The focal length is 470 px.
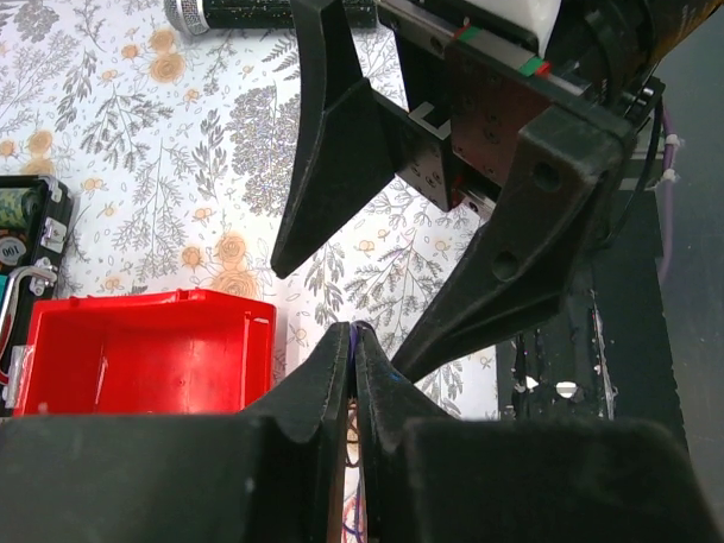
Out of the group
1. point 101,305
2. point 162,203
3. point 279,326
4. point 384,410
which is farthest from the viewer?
point 162,203

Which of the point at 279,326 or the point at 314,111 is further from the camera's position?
the point at 279,326

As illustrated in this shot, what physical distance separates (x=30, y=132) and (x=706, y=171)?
689 millimetres

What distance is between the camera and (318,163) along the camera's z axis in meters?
0.196

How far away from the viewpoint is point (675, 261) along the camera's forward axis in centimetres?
40.3

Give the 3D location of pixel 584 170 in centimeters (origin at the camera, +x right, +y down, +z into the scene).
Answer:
(5.1, -2.3, 10.7)

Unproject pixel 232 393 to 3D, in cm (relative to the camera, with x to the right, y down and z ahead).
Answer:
(-11.1, 10.5, 39.5)

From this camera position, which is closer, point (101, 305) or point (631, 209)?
point (101, 305)

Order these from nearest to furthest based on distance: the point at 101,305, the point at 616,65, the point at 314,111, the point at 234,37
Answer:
the point at 616,65 → the point at 314,111 → the point at 101,305 → the point at 234,37

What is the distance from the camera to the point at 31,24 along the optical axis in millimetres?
559

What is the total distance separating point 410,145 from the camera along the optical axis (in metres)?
0.202

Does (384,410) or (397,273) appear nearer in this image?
(384,410)

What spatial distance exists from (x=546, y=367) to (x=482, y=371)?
0.054m

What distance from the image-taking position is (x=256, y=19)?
1.636 feet

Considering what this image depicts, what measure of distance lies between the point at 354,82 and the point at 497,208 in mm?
85

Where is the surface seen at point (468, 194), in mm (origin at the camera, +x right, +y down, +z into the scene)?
(48, -35, 211)

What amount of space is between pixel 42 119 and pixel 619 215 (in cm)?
60.6

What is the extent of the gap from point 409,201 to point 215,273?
0.637ft

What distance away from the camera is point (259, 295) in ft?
1.395

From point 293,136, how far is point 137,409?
297 mm

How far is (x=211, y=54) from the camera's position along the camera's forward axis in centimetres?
52.0

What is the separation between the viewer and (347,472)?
0.371 metres

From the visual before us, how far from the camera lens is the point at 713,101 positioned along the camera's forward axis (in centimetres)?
45.0
